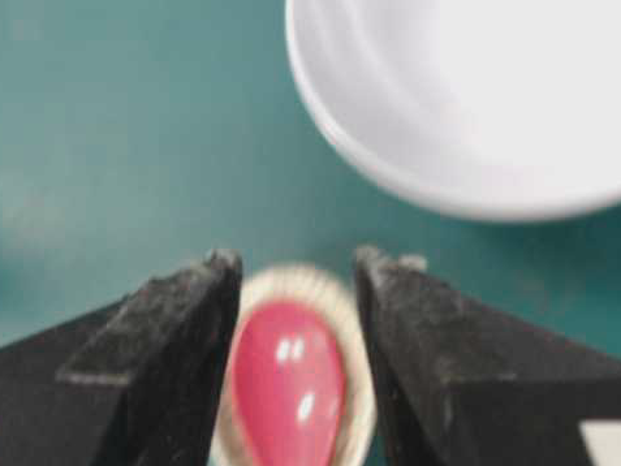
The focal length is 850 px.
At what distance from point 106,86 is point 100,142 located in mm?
27

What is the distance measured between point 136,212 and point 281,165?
2.55 inches

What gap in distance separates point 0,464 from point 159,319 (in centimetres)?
3.6

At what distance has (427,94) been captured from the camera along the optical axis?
0.315 meters

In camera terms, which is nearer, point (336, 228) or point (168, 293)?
point (168, 293)

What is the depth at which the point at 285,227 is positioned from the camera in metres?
0.334

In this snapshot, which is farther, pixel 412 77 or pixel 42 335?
pixel 412 77

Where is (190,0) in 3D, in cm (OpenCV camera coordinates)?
(-5.4, -10.4, 38.1)

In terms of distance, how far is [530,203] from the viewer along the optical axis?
0.239 metres

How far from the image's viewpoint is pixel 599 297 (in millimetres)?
297

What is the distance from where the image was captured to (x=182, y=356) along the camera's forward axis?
0.112 metres

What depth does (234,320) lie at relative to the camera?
5.99 inches

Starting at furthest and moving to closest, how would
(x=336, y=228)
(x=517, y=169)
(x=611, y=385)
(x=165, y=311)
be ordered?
(x=336, y=228) → (x=517, y=169) → (x=165, y=311) → (x=611, y=385)

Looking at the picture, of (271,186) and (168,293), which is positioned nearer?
(168,293)

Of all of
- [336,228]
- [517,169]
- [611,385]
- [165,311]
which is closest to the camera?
[611,385]

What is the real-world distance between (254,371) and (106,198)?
0.112 m

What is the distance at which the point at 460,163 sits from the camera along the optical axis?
291mm

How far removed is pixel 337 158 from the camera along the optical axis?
33.8 cm

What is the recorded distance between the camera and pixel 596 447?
77 mm

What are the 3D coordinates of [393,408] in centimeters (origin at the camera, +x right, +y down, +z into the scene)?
(1.2, 2.6, 12.6)

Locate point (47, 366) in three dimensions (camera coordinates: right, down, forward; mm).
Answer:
(-29, 14, 92)

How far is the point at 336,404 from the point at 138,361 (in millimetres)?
197

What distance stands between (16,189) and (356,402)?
0.185 metres
